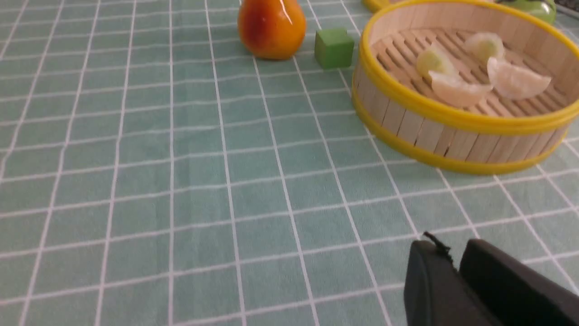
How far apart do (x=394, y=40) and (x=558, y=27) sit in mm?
253

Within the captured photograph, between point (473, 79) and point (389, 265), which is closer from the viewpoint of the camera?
point (389, 265)

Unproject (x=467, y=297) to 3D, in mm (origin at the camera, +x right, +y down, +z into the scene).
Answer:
(38, 28, 89)

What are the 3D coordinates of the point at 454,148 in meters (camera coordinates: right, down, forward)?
(0.138, -0.016, 0.347)

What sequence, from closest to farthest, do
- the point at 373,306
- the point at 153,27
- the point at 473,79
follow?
the point at 373,306, the point at 473,79, the point at 153,27

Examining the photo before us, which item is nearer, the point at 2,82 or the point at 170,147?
the point at 170,147

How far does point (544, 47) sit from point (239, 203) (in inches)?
13.70

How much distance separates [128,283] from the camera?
28.8cm

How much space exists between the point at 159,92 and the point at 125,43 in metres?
0.11

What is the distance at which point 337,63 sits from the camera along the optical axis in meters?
0.47

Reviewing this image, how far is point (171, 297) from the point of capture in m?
0.28

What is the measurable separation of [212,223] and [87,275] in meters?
0.09

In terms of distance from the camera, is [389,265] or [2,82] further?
[2,82]

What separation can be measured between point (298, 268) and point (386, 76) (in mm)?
180

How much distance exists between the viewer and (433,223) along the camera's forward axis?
327 millimetres

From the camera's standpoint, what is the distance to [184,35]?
0.51m

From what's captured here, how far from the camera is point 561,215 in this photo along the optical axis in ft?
1.10

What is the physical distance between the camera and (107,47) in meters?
0.49

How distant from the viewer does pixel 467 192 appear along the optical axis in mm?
350

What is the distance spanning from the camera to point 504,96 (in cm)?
39.9

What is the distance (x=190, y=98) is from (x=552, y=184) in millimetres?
352

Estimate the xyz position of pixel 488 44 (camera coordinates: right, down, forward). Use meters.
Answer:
(0.202, -0.127, 0.422)

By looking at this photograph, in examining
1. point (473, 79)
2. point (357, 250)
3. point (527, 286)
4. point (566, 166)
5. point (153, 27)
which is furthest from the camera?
point (153, 27)
